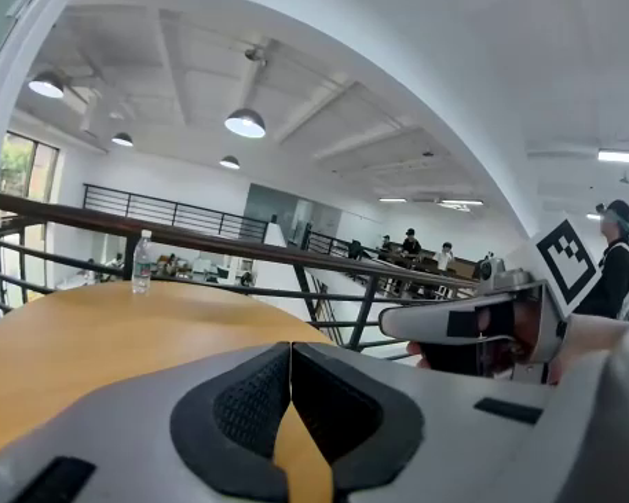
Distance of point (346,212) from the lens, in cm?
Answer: 767.8
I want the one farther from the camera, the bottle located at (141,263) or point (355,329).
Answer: point (355,329)
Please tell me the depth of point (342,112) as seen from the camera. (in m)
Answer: 3.801
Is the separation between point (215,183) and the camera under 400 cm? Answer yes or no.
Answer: No.
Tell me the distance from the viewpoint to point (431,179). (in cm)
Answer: 529.0
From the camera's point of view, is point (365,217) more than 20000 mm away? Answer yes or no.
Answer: No.
